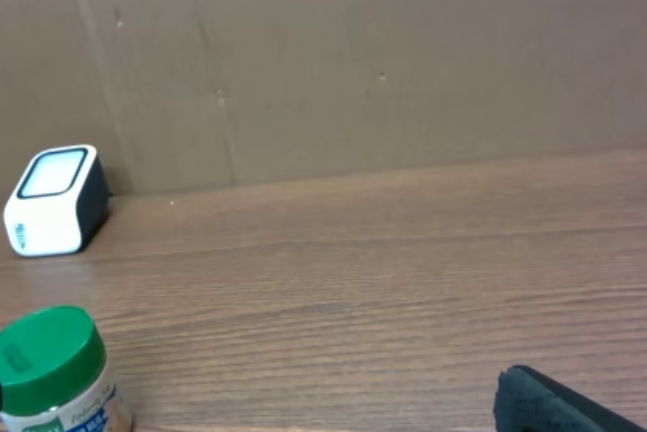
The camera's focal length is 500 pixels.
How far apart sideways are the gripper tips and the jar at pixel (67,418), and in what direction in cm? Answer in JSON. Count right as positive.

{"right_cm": -10.5}

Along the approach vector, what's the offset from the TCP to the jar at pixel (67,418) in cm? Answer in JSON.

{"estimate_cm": 12.9}

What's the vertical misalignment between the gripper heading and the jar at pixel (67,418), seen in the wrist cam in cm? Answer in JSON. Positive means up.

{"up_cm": -15.0}

